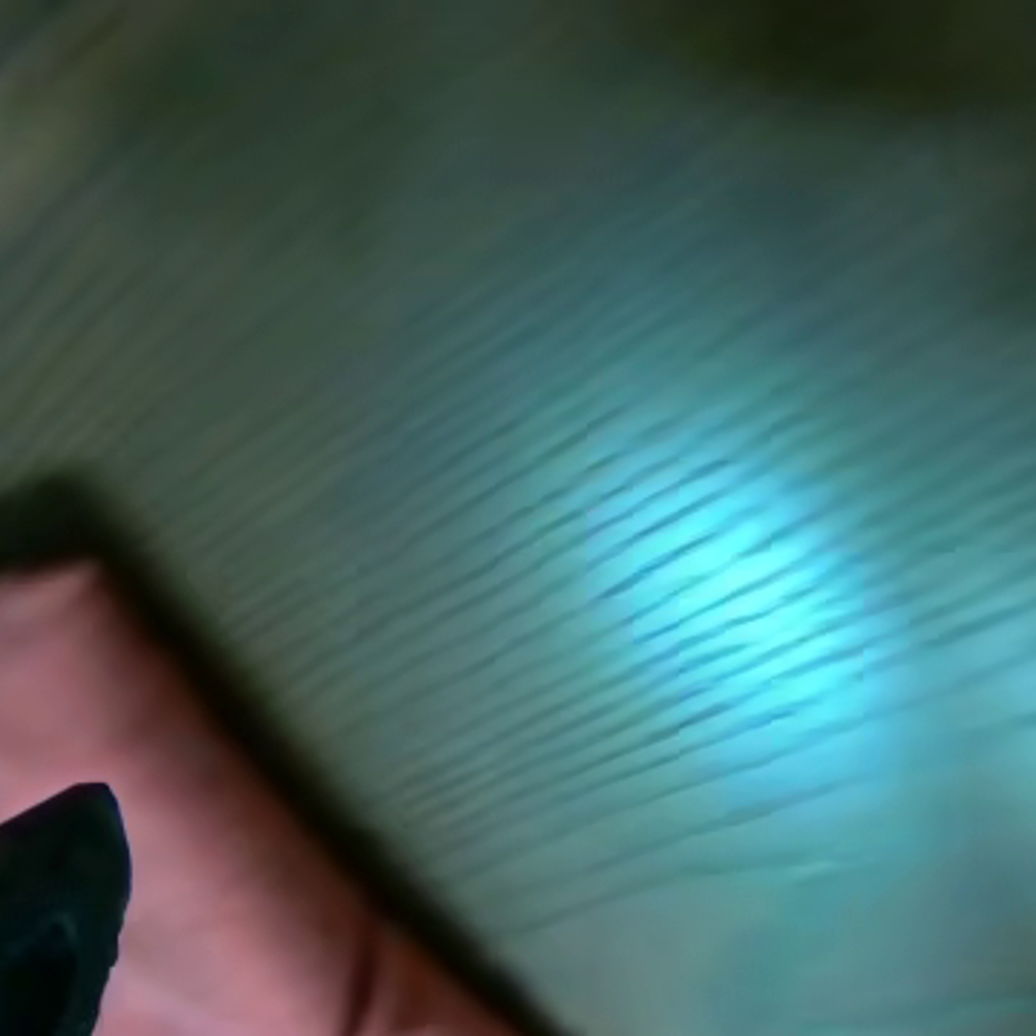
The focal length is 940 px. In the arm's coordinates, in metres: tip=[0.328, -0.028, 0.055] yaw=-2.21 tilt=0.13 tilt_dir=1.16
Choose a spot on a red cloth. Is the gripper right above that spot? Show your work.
Red cloth: at (15, 700)
Spot straight below the gripper: (632, 544)
Offset right in the picture ≈ -0.121 m
Offset up in the picture ≈ -0.041 m
Picture right, in the arm's axes = (cos(yaw), sin(yaw)) = (cos(-2.21), sin(-2.21)) = (-0.597, -0.803)
Picture up, in the arm's axes = (-sin(yaw), cos(yaw)) = (0.803, -0.597)
Move = offset right × picture right + offset up × picture up = -0.121 × (-0.597, -0.803) + (-0.041) × (0.803, -0.597) = (0.039, 0.122) m
Goal = tip + move = (0.328, -0.028) + (0.039, 0.122) = (0.367, 0.094) m
Distance to move = √(0.039² + 0.122²) = 0.128 m
Lined up (within 0.02 m)? 0.128 ≥ 0.02, so no
